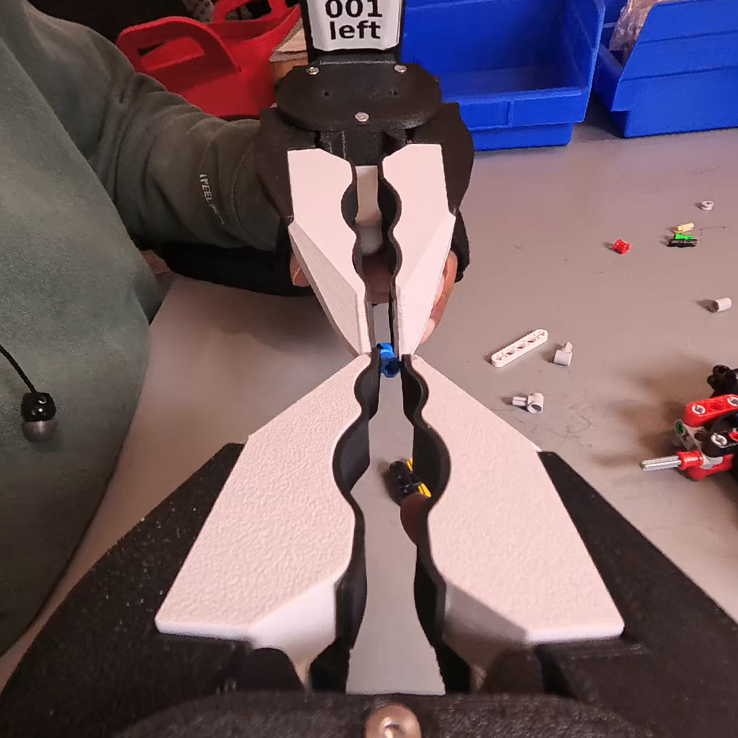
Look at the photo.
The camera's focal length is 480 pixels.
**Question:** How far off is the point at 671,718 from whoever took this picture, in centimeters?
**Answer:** roughly 5.0 centimeters

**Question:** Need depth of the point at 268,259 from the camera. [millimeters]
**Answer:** roughly 359 millimeters

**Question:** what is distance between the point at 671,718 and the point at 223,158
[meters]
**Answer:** roughly 0.357 meters

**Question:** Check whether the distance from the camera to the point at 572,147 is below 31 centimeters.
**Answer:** nope

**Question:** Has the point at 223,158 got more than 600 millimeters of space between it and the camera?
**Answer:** nope

